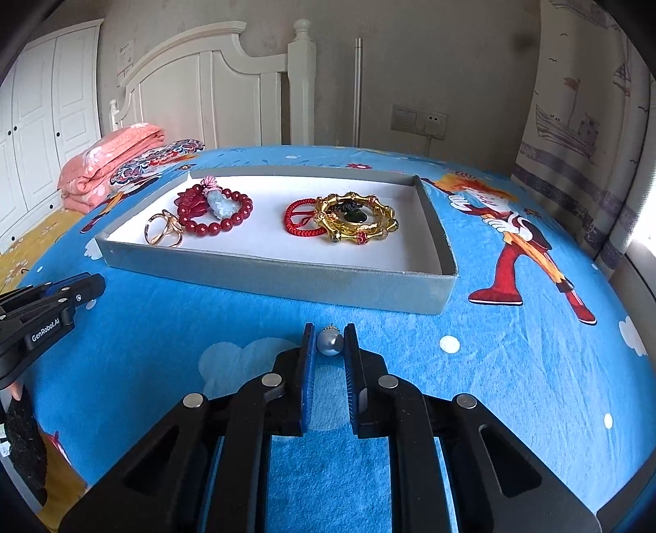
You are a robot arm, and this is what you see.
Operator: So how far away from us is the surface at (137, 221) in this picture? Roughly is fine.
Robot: 21 cm
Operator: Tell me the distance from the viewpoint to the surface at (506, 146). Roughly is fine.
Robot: 58 cm
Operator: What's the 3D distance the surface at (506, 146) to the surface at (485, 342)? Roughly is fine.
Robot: 78 cm
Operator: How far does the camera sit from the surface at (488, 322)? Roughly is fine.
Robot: 14 cm
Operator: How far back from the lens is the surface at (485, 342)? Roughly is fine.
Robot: 13 cm
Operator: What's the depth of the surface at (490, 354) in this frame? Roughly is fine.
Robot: 12 cm
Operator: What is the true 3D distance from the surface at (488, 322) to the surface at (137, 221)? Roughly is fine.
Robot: 33 cm
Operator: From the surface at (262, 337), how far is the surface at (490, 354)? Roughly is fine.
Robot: 13 cm
